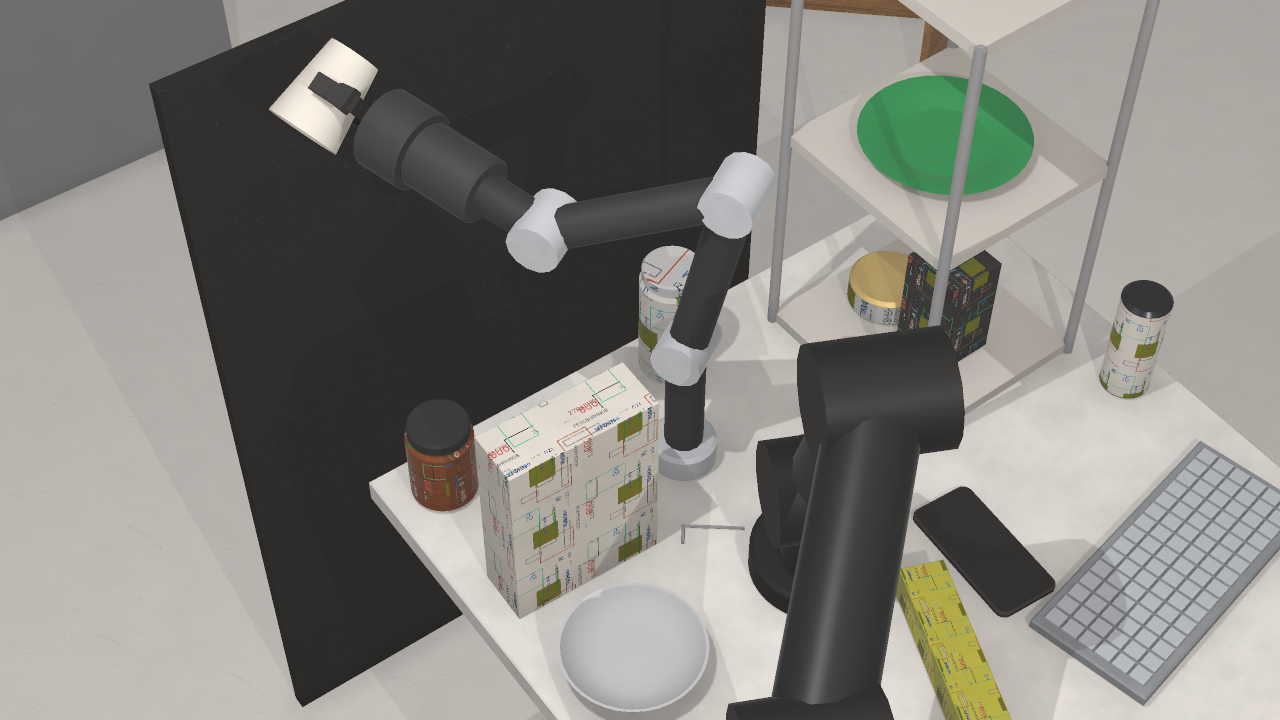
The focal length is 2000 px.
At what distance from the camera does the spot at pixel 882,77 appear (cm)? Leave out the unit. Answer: 378
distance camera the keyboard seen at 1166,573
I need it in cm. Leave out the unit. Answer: 194
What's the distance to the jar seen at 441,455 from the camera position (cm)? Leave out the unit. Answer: 194
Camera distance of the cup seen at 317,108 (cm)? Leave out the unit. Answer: 186
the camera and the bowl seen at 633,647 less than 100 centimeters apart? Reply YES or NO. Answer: NO
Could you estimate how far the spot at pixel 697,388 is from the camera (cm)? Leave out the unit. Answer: 195
